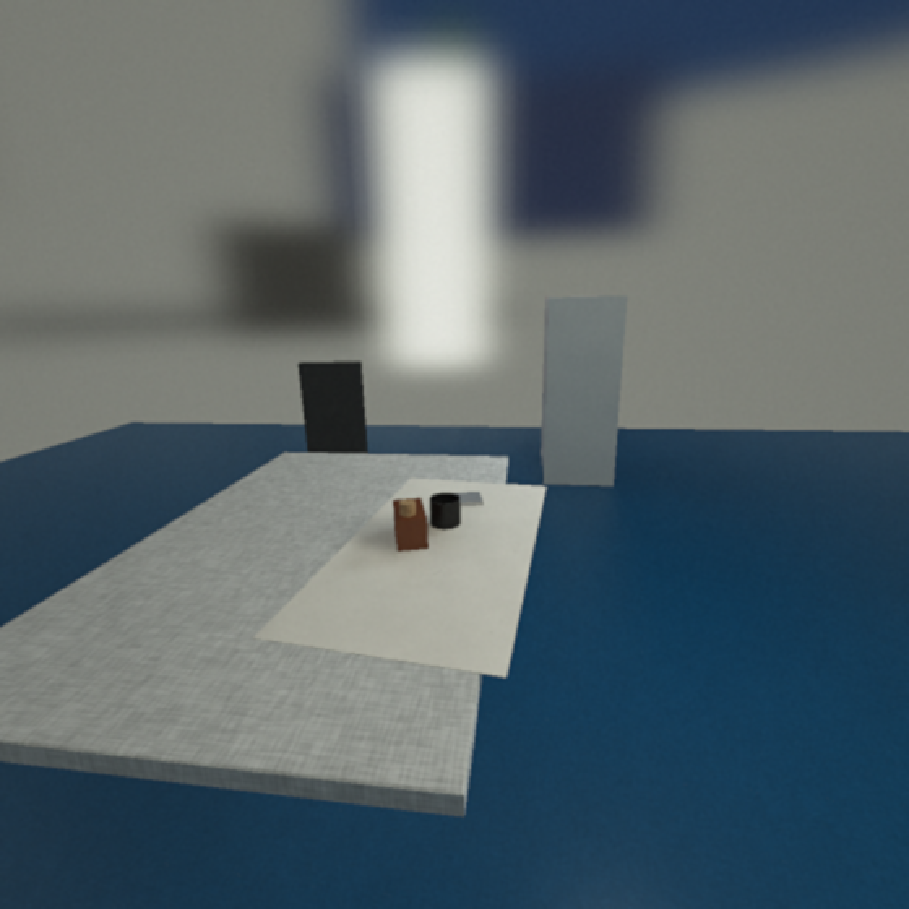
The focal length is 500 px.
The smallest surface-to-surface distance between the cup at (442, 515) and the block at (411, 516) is 15 mm.
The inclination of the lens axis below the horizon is 17 degrees.
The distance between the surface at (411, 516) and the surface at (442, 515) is 91 mm.
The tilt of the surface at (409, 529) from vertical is 0 degrees.
